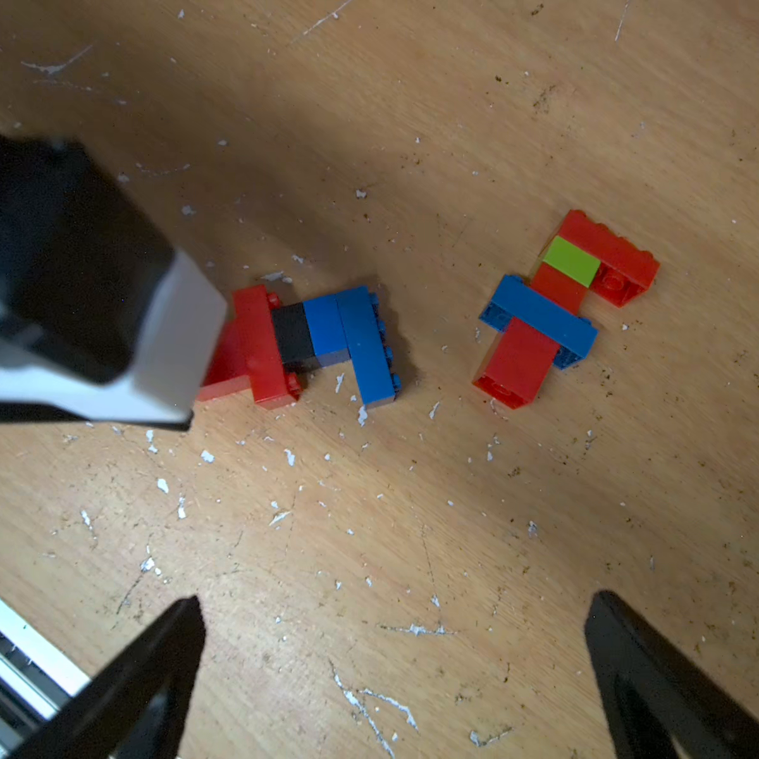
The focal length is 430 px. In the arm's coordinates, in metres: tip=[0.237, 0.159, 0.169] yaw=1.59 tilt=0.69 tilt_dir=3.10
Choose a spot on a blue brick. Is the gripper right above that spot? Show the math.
Blue brick: at (379, 383)
Going straight down, the gripper lands at: (372, 533)
Gap right in the picture ≈ 0.003 m
Gap up in the picture ≈ 0.079 m
Picture right, in the arm's axes = (cos(yaw), sin(yaw)) = (cos(1.59), sin(1.59)) = (-0.019, 1.000)
Picture up, in the arm's axes = (-sin(yaw), cos(yaw)) = (-1.000, -0.019)
Move = gap right × picture right + gap up × picture up = 0.003 × (-0.019, 1.000) + 0.079 × (-1.000, -0.019) = (-0.079, 0.001) m
Target = tip + move = (0.237, 0.159) + (-0.079, 0.001) = (0.158, 0.160) m
Distance to move = √((-0.079)² + 0.001²) = 0.079 m
Lined up (within 0.02 m)? 0.079 ≥ 0.02, so no
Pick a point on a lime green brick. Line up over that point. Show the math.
Lime green brick: at (564, 257)
Going straight down, the gripper lands at: (372, 533)
Gap right in the picture ≈ 0.114 m
Gap up in the picture ≈ 0.153 m
Picture right, in the arm's axes = (cos(yaw), sin(yaw)) = (cos(1.59), sin(1.59)) = (-0.019, 1.000)
Picture up, in the arm's axes = (-sin(yaw), cos(yaw)) = (-1.000, -0.019)
Move = gap right × picture right + gap up × picture up = 0.114 × (-0.019, 1.000) + 0.153 × (-1.000, -0.019) = (-0.155, 0.111) m
Target = tip + move = (0.237, 0.159) + (-0.155, 0.111) = (0.082, 0.270) m
Distance to move = √((-0.155)² + 0.111²) = 0.191 m
Lined up before the move (within 0.02 m)? 0.191 ≥ 0.02, so no
